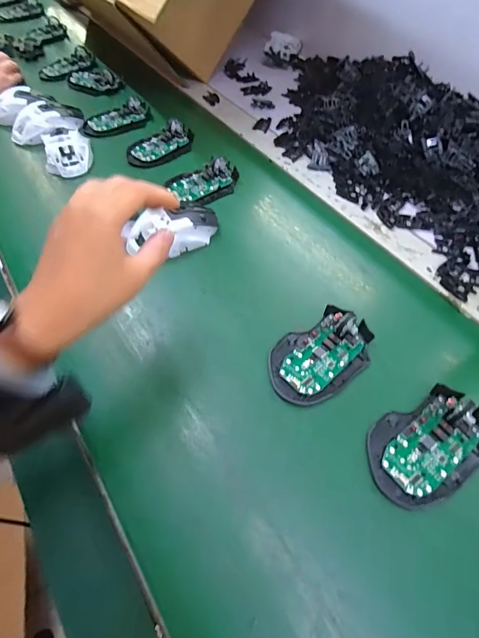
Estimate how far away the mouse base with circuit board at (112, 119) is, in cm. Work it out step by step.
Endpoints: (86, 135), (147, 104)
True span ≈ 11.2 cm
Apparent span = √((147 − 86)² + (135 − 104)²) = 68 px
Focal length ≈ 370 px
Depth = focal length × true span / apparent span = 370 × 11.2 / 68 = 60.9 cm
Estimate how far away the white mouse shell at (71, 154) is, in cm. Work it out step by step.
Endpoints: (45, 154), (93, 154)
True span ≈ 6.9 cm
Apparent span = 93 − 45 = 48 px
Depth = focal length × true span / apparent span = 370 × 6.9 / 48 = 53.2 cm
